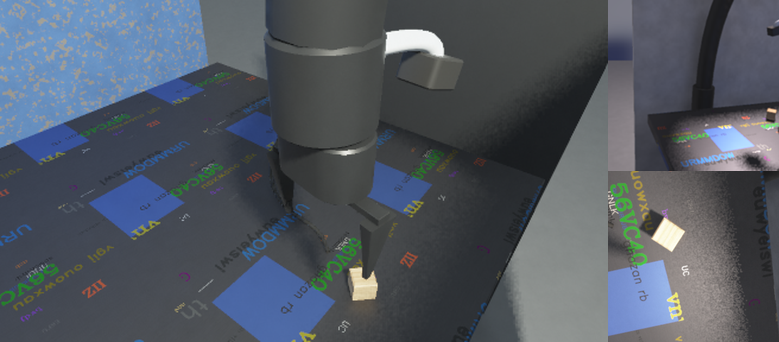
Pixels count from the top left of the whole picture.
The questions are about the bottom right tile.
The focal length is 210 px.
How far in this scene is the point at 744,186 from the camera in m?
0.243

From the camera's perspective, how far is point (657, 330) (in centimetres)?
27.0

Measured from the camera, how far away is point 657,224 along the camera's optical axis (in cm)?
24.4

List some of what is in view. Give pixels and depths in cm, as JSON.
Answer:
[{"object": "block", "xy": [668, 234], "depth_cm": 22.1}]

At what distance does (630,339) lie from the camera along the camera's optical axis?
27.0cm

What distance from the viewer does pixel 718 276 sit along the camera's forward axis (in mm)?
261

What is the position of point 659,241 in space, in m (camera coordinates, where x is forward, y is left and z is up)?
(0.222, 0.037, 0.016)

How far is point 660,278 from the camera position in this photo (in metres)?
0.256

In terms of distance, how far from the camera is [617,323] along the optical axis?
0.867 ft

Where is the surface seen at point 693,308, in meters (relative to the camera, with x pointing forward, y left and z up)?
(0.267, 0.000, -0.069)

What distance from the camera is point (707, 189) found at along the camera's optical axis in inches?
9.46
